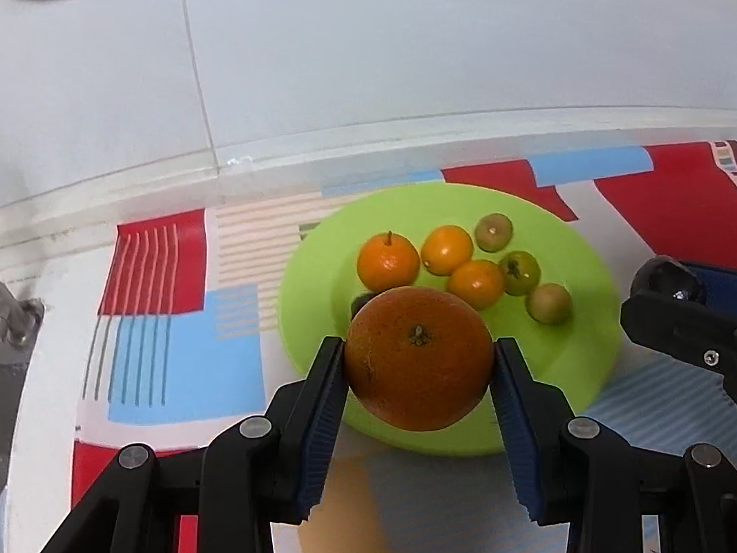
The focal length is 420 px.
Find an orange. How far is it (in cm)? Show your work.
Position in the image: (417, 352)
Edge pixels: (346, 339), (489, 378)
Size in the image = sqrt((489 - 346)**2 + (378 - 339)**2) = 148 px
Physical size ~ 3.8 cm
Distance = focal length * physical size / size in the image = 420 * 3.8 / 148 = 10.8 cm
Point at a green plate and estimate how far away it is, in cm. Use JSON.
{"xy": [570, 356], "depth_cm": 23.2}
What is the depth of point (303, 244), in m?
0.286
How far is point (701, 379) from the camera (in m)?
0.227
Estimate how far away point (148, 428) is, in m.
0.193
